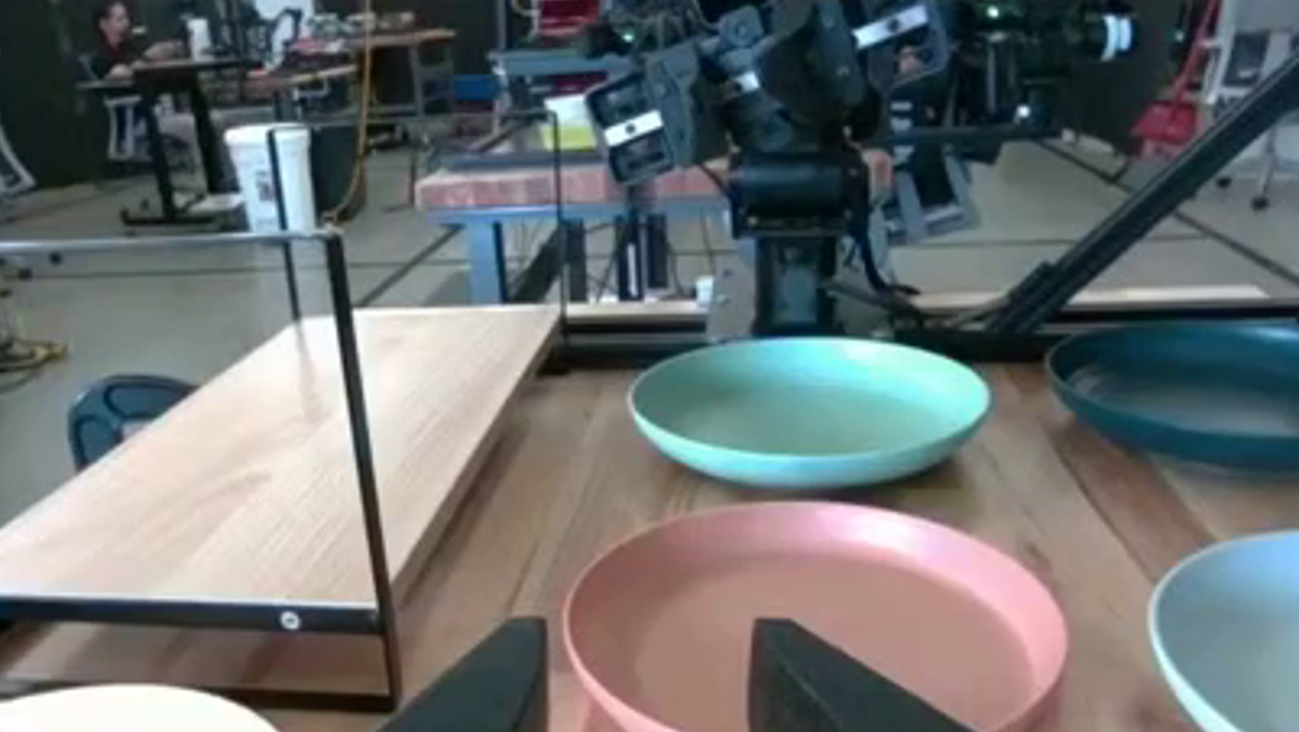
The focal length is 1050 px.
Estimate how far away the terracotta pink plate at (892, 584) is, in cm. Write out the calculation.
True size ≈ 18.6 cm
Edge pixels: (583, 670), (1046, 594)
Size in pixels = sqrt((1046 - 583)^2 + (670 - 594)^2) = 469 px
Distance from the camera = focal length * true size / size in pixels = 1050 * 18.6 / 469 = 41.6 cm
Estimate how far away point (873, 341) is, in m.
0.717
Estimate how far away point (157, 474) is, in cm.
51.5
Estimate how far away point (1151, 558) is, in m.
0.464
